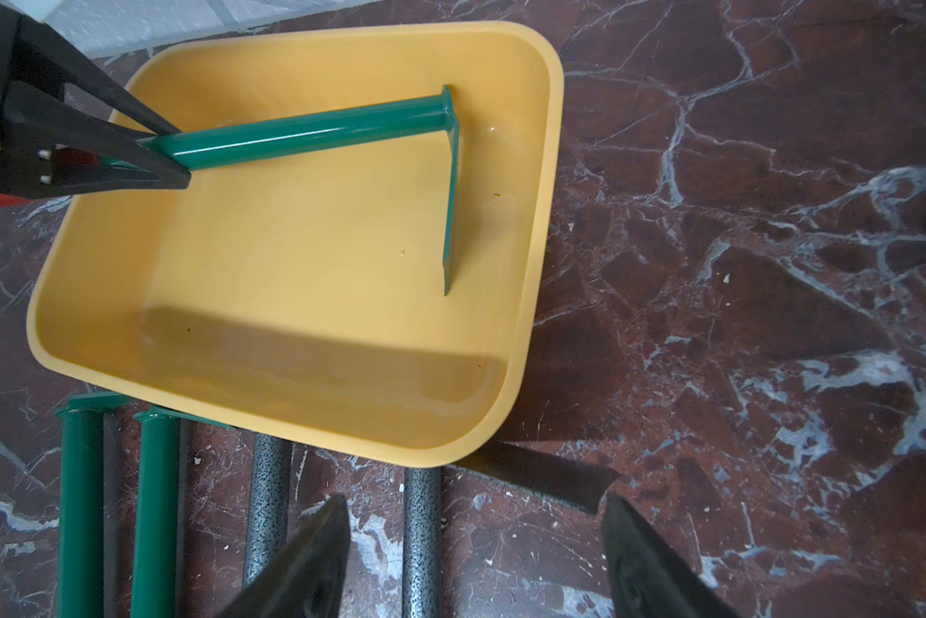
**Question:** Distance and direction, both horizontal and vertical, from the gripper's aim to the small hoe at (x=312, y=132)? Roughly is fine.
**Answer:** Left by 11 cm, up by 8 cm

**Question:** If I wanted my jaws lined up with the storage box at (x=546, y=161), how far would I slide sideways? Roughly is fine.
**Answer:** Right by 4 cm

**Question:** How far is the small hoe at (x=312, y=132) from where the picture was taken? Roughly is fine.
**Answer:** 24 cm

**Question:** How far should the end effector advance along its axis to be level with the storage box at (x=546, y=161)? Roughly is fine.
**Answer:** 14 cm

